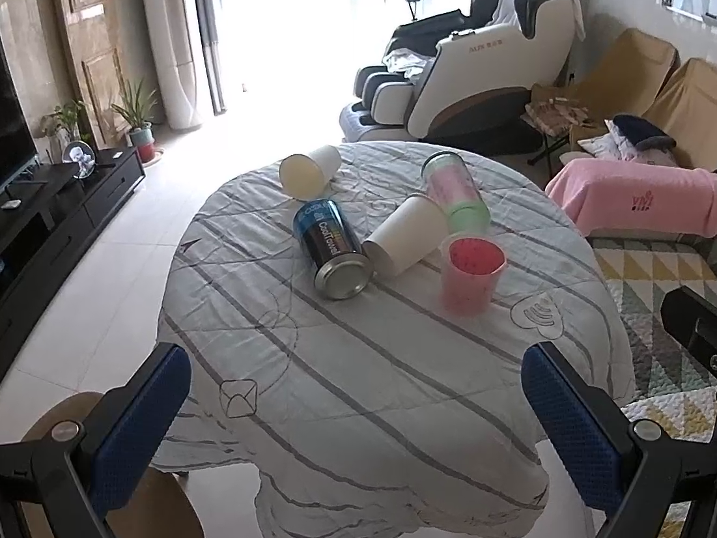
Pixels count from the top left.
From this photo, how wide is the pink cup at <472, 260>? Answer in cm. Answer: 5.6
